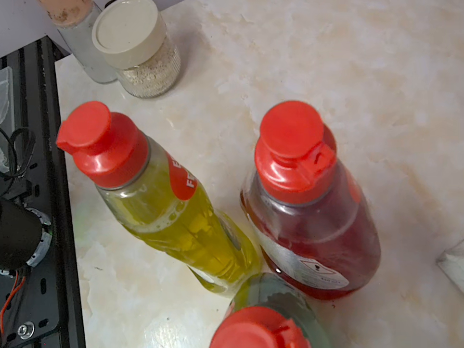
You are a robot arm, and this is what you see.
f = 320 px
In this image, is the round red cap at (294, 150) narrower than 1 cm?
A: Yes B: No
B
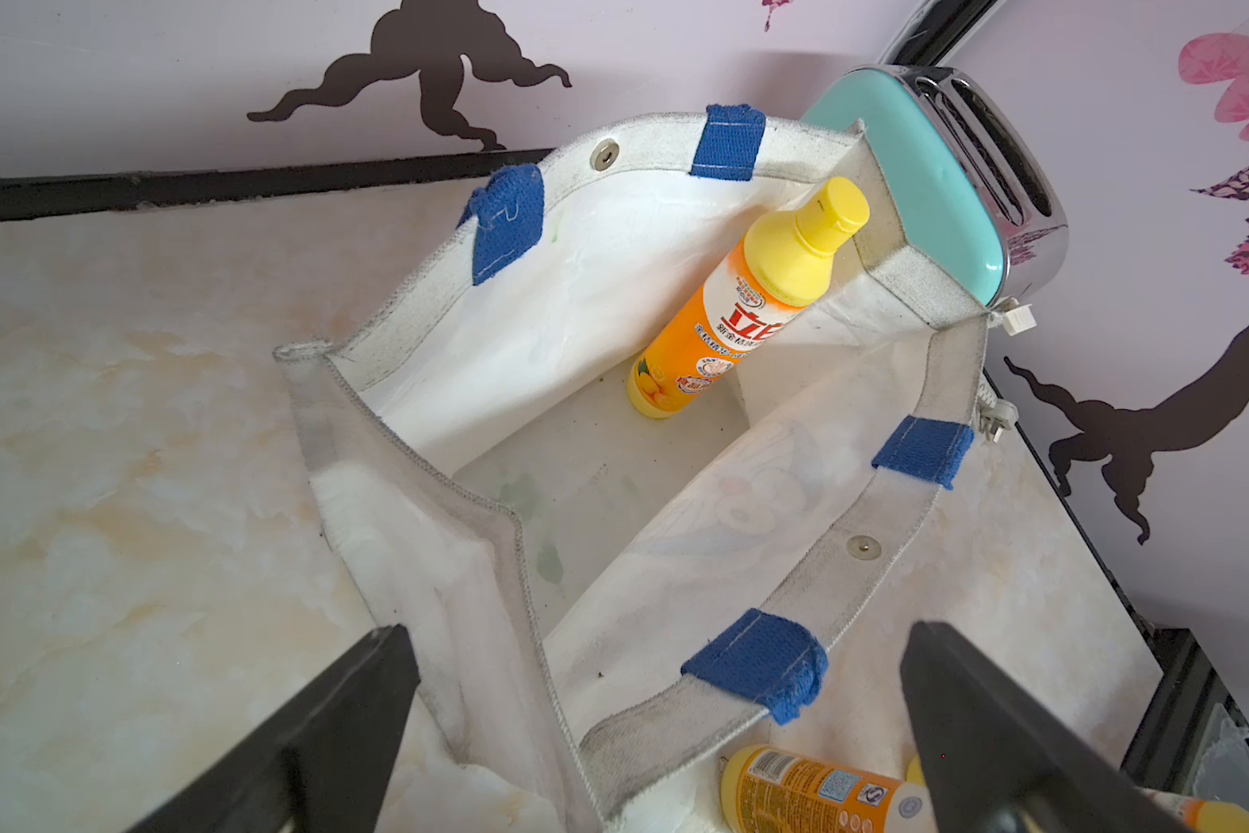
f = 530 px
In this image, is the tall orange plastic dish-soap bottle at (772, 275) narrower than 2 cm?
A: No B: Yes
A
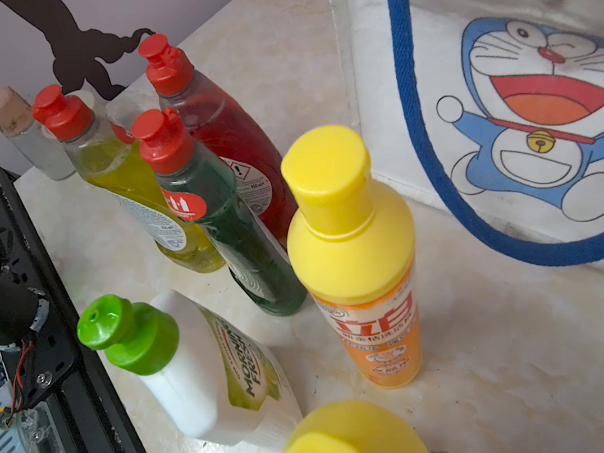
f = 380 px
In this image, is the yellow cap at (326, 161) narrower than 4 cm?
A: Yes B: No
A
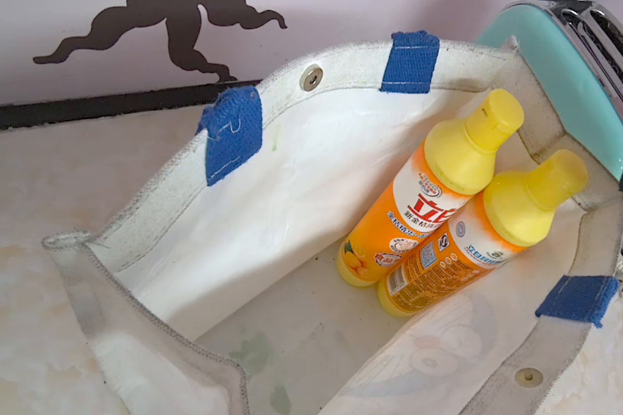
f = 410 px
In this image, is the orange dish soap bottle at (501, 222) narrower than 2.5 cm?
A: No B: Yes
A
